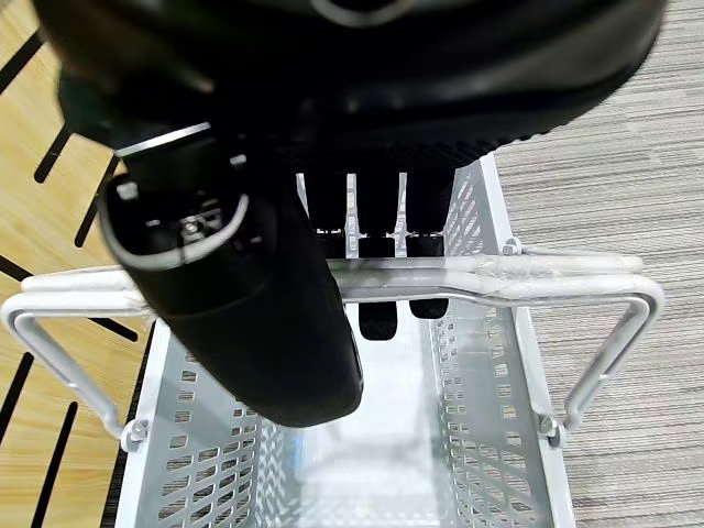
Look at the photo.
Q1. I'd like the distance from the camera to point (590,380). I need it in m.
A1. 0.141 m

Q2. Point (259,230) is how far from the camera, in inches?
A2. 2.1 in

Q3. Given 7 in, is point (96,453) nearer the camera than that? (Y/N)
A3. N

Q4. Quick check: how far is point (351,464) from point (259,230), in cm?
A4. 37.7 cm

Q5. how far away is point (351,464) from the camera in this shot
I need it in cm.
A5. 36.4 cm

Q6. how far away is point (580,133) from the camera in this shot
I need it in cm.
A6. 85.4 cm

